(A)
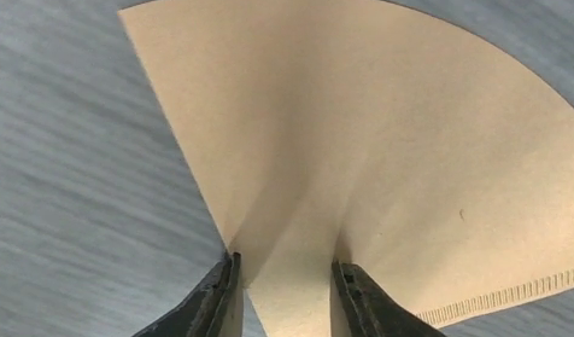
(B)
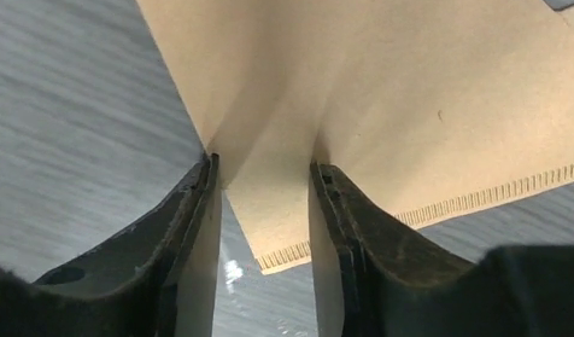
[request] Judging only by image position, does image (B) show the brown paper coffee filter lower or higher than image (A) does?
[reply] higher
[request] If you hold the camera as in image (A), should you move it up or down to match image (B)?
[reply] down
